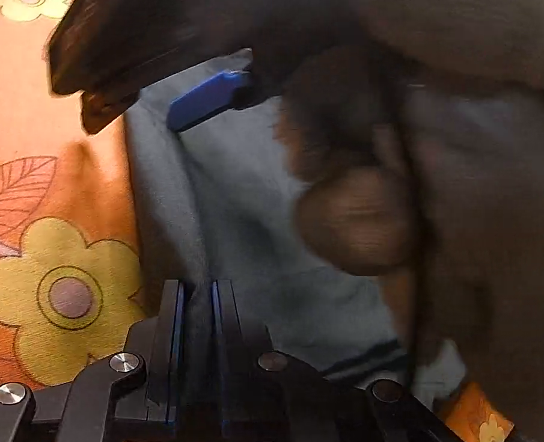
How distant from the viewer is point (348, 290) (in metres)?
0.188

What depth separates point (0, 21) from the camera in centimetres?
18.1

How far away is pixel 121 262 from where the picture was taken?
15.6cm

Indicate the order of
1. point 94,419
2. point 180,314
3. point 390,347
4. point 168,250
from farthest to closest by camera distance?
point 390,347 > point 168,250 > point 180,314 > point 94,419

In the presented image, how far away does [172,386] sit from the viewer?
0.248ft

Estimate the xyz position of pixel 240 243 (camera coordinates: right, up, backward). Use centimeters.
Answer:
(-1.5, -1.1, -17.7)

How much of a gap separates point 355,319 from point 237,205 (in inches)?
3.31

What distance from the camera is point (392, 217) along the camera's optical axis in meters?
0.078

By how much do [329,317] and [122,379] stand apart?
12.4 centimetres

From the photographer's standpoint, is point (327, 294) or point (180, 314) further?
point (327, 294)

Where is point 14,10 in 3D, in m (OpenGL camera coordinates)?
(-0.184, 0.157, -0.192)

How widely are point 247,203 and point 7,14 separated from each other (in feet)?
0.736

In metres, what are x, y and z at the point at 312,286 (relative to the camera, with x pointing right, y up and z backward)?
(0.021, -0.032, -0.183)

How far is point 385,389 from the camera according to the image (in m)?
0.076

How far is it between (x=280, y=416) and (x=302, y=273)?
0.116 metres

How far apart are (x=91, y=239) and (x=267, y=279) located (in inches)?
3.31

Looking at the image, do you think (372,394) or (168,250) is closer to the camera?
(372,394)

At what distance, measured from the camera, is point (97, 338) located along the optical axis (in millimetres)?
132

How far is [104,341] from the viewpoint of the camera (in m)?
0.133

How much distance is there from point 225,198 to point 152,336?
103 mm

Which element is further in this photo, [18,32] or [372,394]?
[18,32]

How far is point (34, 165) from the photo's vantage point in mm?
152

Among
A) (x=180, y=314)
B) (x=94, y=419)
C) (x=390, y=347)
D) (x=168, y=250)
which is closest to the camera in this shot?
(x=94, y=419)
